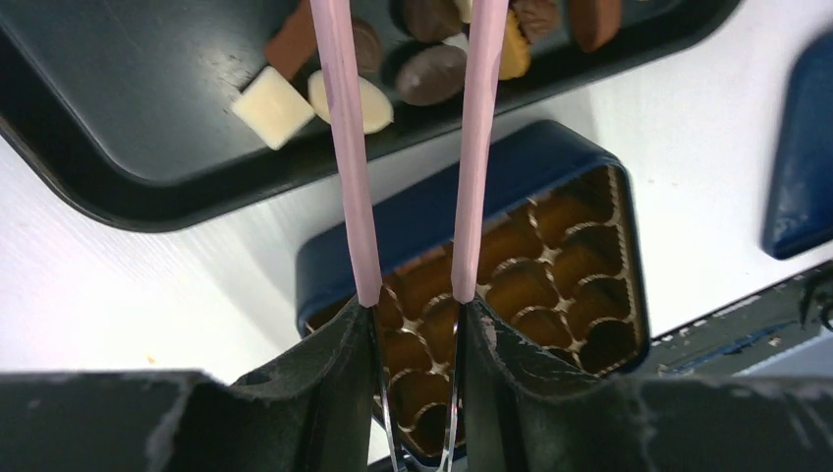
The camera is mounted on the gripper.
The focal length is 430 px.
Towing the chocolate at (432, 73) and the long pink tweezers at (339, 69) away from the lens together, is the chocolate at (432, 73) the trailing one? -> no
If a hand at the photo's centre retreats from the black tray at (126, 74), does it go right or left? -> right
